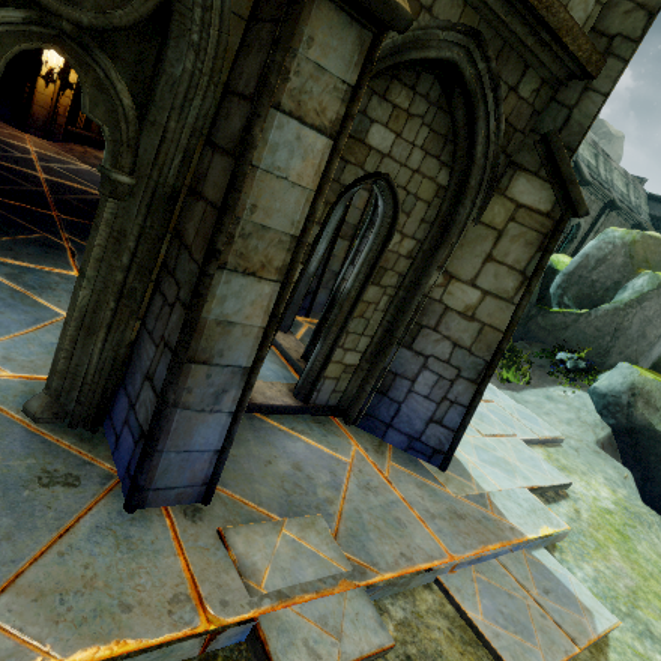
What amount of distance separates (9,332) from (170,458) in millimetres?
2644

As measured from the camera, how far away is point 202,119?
330 centimetres

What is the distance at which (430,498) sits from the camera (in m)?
5.75

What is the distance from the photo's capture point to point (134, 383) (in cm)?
385

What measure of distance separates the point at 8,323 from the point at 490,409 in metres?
8.60

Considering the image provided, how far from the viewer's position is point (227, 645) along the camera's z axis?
3.26 meters

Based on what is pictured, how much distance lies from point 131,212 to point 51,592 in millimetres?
2576

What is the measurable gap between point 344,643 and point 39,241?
7.02 metres

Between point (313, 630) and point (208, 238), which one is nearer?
point (208, 238)

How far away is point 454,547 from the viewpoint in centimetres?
510

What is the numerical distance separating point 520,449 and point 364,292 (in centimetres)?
487

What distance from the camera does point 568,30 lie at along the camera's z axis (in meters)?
4.57

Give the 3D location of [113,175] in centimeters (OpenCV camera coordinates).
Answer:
(-154, -110, 330)

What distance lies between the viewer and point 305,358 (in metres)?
7.36

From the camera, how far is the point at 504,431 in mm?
8960

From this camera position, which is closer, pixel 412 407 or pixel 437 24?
pixel 437 24

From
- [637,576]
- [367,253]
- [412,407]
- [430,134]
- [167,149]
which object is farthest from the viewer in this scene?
[637,576]

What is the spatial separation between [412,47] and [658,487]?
11.4m

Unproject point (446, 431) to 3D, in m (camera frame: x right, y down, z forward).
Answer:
(1.49, 1.31, 6.35)

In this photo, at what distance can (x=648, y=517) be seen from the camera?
9015mm

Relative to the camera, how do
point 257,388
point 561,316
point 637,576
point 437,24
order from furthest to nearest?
point 561,316 → point 637,576 → point 257,388 → point 437,24

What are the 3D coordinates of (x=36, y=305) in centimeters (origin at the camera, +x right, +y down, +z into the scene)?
(-353, -30, 556)

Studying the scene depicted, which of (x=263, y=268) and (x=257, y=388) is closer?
(x=263, y=268)
